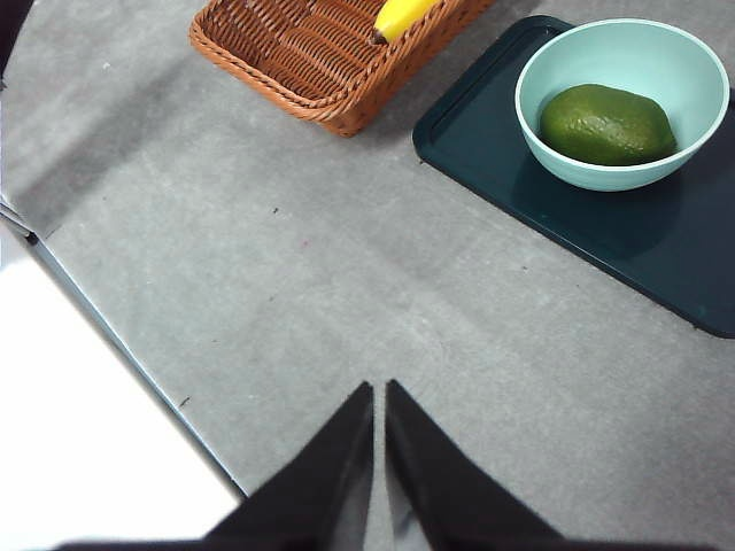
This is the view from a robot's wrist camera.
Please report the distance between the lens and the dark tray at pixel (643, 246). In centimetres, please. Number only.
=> 32.9
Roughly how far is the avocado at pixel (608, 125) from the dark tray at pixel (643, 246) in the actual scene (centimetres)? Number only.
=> 7.9
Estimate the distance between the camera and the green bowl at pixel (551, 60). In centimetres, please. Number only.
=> 35.0
